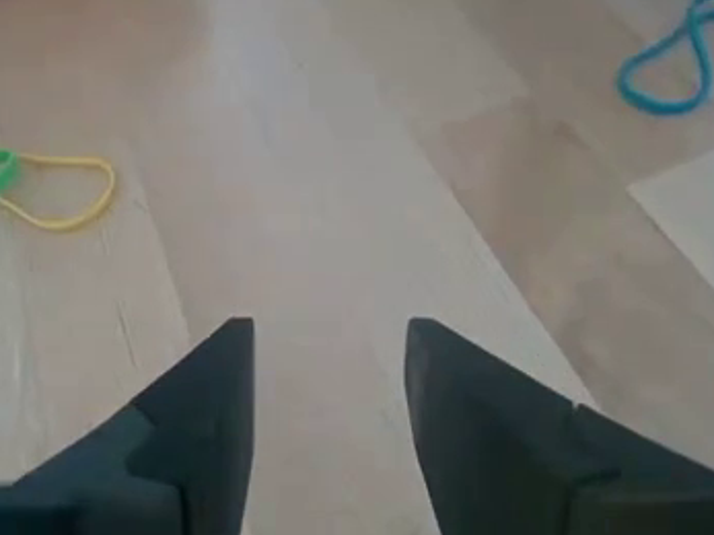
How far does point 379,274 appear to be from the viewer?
0.204 metres

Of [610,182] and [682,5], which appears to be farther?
[682,5]

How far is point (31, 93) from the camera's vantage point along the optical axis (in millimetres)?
256

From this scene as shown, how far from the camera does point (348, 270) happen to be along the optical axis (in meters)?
0.205

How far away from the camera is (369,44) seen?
0.860 ft

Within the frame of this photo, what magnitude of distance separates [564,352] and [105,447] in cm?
14.9

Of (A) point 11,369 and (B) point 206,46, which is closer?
(A) point 11,369

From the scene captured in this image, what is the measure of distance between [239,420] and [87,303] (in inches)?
5.47

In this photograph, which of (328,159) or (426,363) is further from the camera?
(328,159)

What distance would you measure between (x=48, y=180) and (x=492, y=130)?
157 mm

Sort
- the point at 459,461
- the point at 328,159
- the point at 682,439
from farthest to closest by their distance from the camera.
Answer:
the point at 328,159, the point at 682,439, the point at 459,461

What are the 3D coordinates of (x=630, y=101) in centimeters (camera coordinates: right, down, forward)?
(9.2, -5.6, 23.8)

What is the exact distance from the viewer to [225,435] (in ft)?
0.238

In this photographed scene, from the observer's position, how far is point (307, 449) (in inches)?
6.91

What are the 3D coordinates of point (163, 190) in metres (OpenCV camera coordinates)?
(-0.067, -0.027, 0.226)

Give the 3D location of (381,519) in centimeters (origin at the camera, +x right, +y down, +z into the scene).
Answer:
(0.5, 6.1, 16.6)

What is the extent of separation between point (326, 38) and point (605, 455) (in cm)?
22.8

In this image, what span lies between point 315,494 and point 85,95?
0.179 meters

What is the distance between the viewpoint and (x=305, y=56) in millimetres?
260

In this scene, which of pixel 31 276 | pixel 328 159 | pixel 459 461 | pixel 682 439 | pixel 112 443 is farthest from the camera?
pixel 328 159

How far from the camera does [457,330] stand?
7.62 inches

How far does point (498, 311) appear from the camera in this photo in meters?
0.196

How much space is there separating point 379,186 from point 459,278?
43mm
